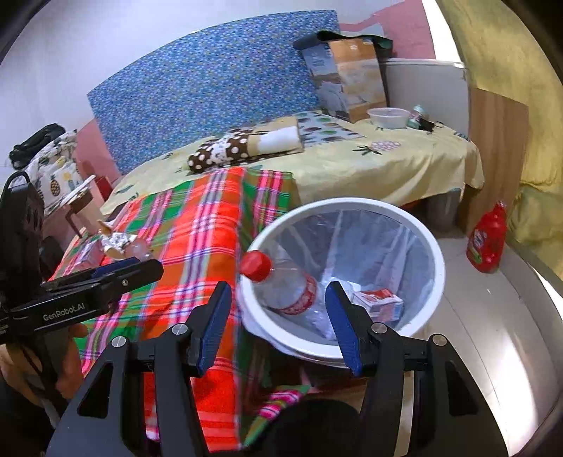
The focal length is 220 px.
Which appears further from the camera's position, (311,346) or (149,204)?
(149,204)

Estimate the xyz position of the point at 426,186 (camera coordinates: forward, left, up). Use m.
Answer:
(0.614, -0.531, 0.165)

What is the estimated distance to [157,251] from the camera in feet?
1.08

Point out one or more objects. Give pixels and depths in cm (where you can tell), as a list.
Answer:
- white bin (429, 253): 21.0 cm
- glossy floor (510, 334)

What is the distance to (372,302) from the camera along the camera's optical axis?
278 mm

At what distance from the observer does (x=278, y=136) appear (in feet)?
2.48

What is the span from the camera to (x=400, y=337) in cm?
6.8

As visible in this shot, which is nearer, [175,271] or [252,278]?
[252,278]

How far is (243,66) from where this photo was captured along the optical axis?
1.11 metres

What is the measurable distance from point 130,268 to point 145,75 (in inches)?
64.35

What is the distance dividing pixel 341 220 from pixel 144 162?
1.63 m

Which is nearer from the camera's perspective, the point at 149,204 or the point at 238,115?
the point at 149,204

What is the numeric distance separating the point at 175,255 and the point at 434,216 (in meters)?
1.01

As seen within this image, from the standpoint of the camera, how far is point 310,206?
0.33m

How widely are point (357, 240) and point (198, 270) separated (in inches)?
9.81

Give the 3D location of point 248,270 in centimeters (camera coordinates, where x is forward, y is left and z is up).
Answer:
(20.5, 2.6, -3.5)

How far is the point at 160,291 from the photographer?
25.6cm

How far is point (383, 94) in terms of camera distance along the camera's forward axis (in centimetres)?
96.9
